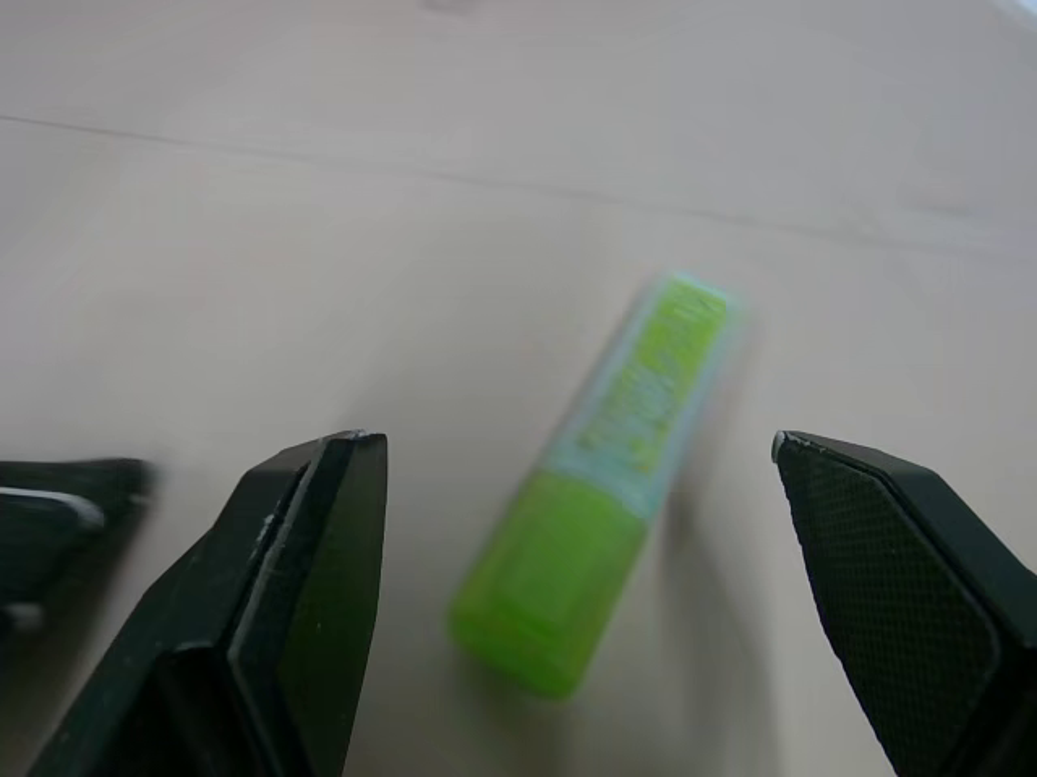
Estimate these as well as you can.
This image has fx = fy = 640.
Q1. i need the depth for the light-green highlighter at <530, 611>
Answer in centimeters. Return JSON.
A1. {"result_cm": 11.0}

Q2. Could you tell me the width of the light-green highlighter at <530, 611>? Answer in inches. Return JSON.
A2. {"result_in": 1.1}

